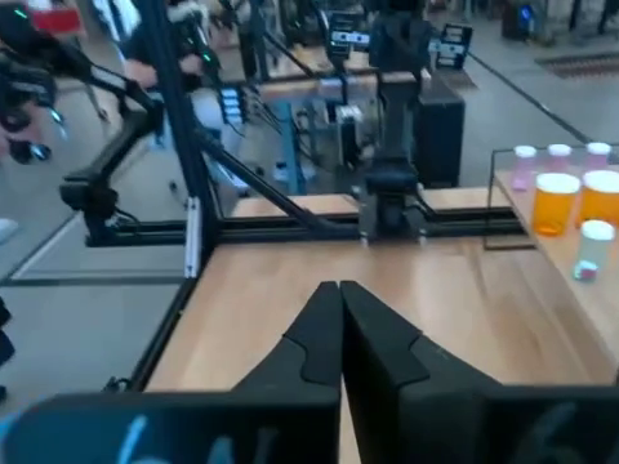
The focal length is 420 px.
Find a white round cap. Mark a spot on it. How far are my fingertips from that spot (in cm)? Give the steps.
Where the fingertips would meet: at (346, 301), depth ≈ 10.9 cm
White round cap: at (555, 182), depth ≈ 49.3 cm
Ahead = object depth - fingertip depth = 49.3 - 10.9 = 38.4 cm
Right of the fingertips ≈ 28.7 cm
Down from the fingertips ≈ -7.6 cm
Total distance = √(ahead² + right² + down²) = √(38.4² + 28.7² + (-7.6)²) = 48.5 cm
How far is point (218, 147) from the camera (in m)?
0.770
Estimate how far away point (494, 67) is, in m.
4.766
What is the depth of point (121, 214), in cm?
92.0
